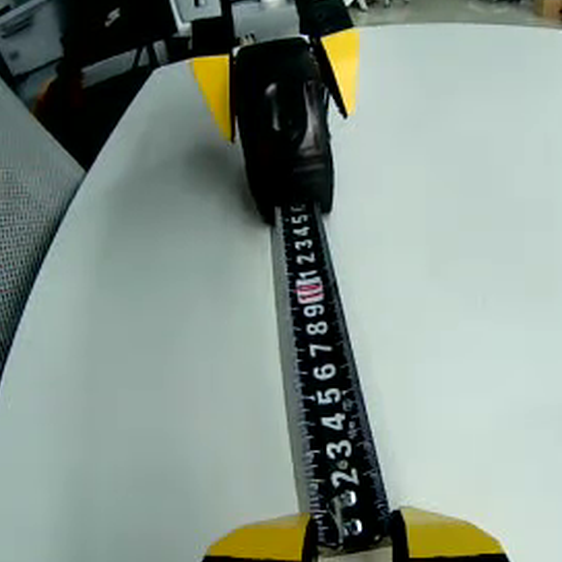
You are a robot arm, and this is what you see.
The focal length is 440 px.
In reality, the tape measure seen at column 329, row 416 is 2.4 centimeters wide.
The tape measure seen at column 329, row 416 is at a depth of 14.0 centimeters.
